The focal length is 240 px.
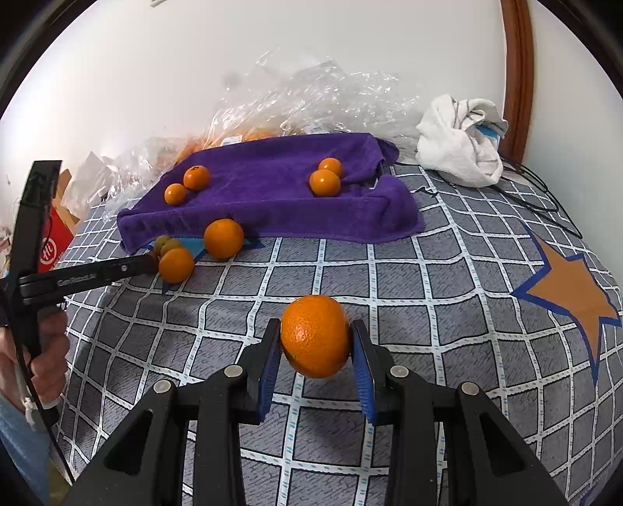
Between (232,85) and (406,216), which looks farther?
(232,85)

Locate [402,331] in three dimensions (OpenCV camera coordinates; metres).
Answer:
(0.057, 0.044, 0.148)

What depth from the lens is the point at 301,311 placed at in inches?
4.31

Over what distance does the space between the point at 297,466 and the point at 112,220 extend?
475mm

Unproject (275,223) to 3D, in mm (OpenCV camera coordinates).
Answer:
(-39, -39, 221)

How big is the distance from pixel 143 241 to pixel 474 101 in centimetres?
50.1

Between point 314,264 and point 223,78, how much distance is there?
50.6 cm

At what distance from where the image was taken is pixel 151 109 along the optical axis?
424mm

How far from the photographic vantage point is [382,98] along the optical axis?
0.361 meters

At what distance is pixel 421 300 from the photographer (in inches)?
6.40

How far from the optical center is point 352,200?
0.199m

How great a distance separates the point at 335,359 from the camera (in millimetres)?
100

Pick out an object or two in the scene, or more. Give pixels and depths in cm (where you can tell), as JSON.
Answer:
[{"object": "orange star", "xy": [572, 284]}, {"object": "red box", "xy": [55, 241]}, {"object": "white rag", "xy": [460, 140], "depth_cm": 23.4}]

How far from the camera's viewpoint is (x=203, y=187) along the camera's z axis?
1.037 ft

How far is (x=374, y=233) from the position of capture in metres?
0.206

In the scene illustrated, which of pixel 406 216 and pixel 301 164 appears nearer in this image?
pixel 406 216

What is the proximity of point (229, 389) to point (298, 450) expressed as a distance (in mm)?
71

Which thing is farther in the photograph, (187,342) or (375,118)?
(375,118)
